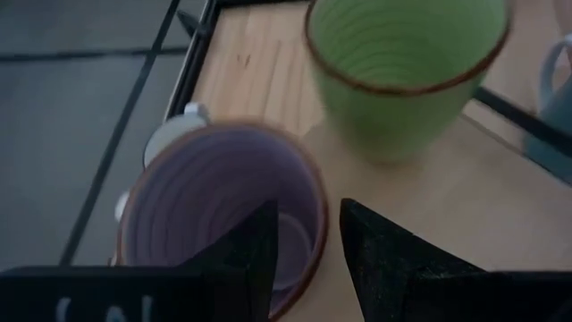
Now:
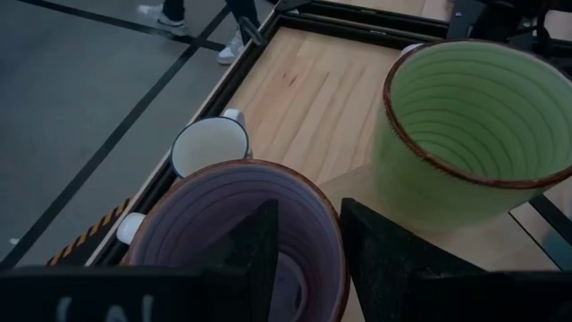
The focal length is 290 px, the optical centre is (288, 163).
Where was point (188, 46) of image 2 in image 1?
[145, 57]
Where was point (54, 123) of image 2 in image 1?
[40, 173]
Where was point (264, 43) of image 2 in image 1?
[208, 31]
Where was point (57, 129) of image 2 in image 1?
[44, 178]
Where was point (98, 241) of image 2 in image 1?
hidden
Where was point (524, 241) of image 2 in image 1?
[488, 143]
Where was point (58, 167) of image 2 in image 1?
[58, 214]
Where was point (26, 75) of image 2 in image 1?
out of view
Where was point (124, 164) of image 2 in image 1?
[120, 191]
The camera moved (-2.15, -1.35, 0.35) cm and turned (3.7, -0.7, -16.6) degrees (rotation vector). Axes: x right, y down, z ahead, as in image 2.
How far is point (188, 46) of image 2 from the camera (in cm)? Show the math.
In image 1: (145, 57)
Lens distortion: small
With the camera's turn undone = (145, 57) rotated by (-3.7, 0.7, 16.6) degrees = (185, 44)
Shift in x = 185 - 188 = -3 px, too small to triangulate
Depth ≈ 205.4 cm
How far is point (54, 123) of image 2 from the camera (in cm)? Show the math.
In image 1: (40, 173)
Lens distortion: small
With the camera's turn undone = (40, 173) rotated by (-3.7, 0.7, 16.6) degrees = (52, 121)
Shift in x = 52 - 54 = -2 px, too small to triangulate
Depth ≈ 176.6 cm
